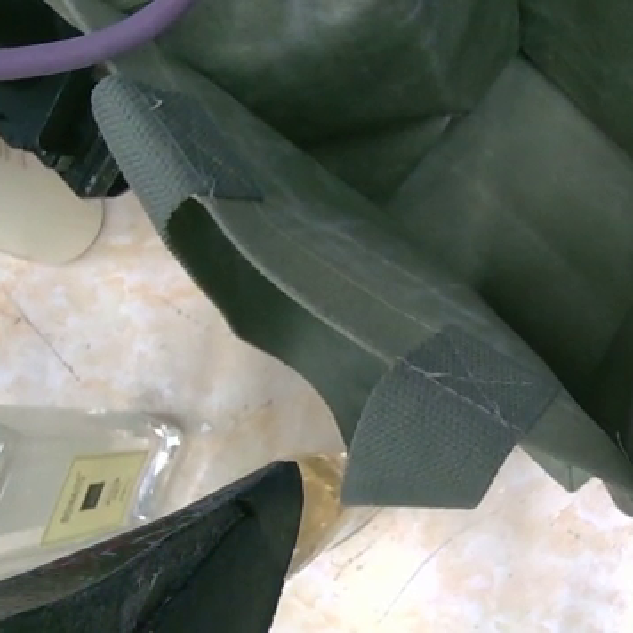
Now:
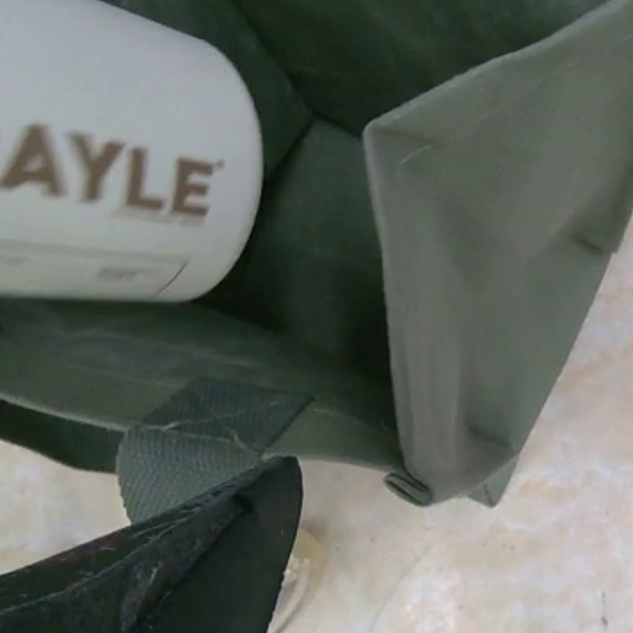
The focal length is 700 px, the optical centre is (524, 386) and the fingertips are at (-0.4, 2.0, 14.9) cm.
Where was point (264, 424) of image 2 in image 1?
[519, 404]
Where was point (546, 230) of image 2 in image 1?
out of view
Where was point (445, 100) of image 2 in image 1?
out of view
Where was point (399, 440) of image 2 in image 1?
out of view
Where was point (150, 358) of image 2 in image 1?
[392, 281]
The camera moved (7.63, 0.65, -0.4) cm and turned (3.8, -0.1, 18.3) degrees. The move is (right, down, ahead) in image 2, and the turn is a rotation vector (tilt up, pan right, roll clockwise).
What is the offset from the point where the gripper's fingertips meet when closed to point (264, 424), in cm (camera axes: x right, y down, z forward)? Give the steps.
Same point in image 1: (519, 404)
Lens distortion: small
Corrected for the turn = (519, 404) rotated by (-3.8, 0.1, -18.3) degrees = (533, 450)
Parallax in x = 533 - 264 = 269 px
Pixels from centre = 533 - 524 = 9 px
Depth = (focal length · move right - pixels from centre · move ahead) / parallax = (700 · 7.63 - 9 · (-0.4)) / 269 = (5341 - (-3.6)) / 269 = 5344.6 / 269 = 19.9 cm
Right of the camera = (x - centre x) · depth / focal length = (264 - 524) · 19.9 / 700 = -7.4 cm
Down from the camera = (y - centre y) · depth / focal length = (424 - 386) · 19.9 / 700 = 1.1 cm
Offset = (right, down, depth) - fingertips = (-7.4, 1.1, 19.9) - (-0.4, 2.0, 14.9) = (-7.0, -0.9, 5.0) cm
Is that point where the fingertips would close? no
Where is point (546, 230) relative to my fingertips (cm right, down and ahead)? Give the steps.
Same point in image 1: out of view, so can't triangulate
Estimated depth ≈ 35.4 cm
Right of the camera = (x - centre x) · depth / focal length = (546 - 524) · 35.4 / 700 = 1.1 cm
Down from the camera = (y - centre y) · depth / focal length = (230 - 386) · 35.4 / 700 = -7.9 cm
Offset = (right, down, depth) - fingertips = (1.1, -7.9, 35.4) - (-0.4, 2.0, 14.9) = (1.5, -9.9, 20.5) cm
Is that point where the fingertips would close? no
